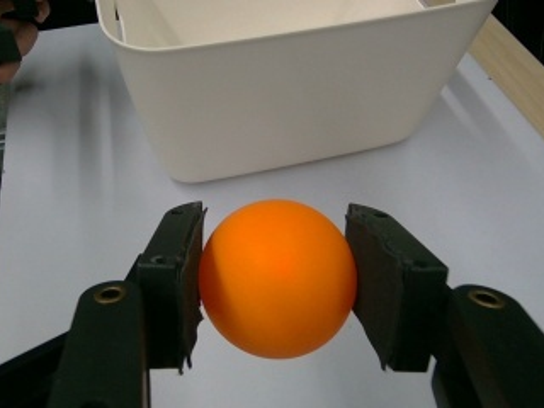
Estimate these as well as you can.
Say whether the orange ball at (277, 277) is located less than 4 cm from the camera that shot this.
no

